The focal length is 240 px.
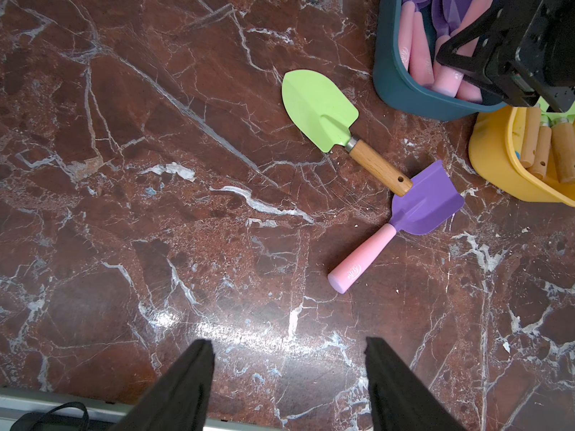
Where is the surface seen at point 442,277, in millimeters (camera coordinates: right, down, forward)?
(211, 79, 329)

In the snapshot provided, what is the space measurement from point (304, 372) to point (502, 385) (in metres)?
0.295

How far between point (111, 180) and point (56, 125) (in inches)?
2.87

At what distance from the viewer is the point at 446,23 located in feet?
1.043

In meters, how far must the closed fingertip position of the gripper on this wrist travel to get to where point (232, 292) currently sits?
0.192

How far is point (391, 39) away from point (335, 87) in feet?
0.237

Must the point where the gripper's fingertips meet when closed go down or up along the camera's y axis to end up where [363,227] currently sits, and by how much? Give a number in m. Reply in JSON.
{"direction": "up", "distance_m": 0.036}

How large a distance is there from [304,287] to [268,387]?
11.3 centimetres

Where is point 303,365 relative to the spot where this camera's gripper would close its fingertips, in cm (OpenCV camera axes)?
(1.9, 11.7, 19.3)

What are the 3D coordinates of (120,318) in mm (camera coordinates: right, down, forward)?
(-174, 101, 252)

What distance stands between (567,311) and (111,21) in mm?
711

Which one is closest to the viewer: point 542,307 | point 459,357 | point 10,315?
point 10,315

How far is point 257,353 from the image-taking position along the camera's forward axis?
27.8 centimetres

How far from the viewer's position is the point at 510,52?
0.174 m

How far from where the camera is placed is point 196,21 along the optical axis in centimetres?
27.2

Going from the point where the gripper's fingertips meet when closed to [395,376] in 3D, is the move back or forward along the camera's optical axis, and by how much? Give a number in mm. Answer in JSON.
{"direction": "back", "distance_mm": 23}

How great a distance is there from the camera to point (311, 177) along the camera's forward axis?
29.5cm

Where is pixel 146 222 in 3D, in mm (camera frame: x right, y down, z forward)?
(-150, 7, 258)

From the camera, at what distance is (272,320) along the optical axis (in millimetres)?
282

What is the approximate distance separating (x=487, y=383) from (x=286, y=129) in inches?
16.84

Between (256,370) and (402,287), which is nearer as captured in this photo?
(256,370)

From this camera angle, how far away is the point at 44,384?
23.8 cm

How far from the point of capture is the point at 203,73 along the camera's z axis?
273mm

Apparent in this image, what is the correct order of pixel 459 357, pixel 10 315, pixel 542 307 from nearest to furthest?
pixel 10 315, pixel 459 357, pixel 542 307

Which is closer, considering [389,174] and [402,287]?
[389,174]

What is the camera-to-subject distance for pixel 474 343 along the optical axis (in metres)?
0.336

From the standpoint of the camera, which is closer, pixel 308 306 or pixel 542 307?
pixel 308 306
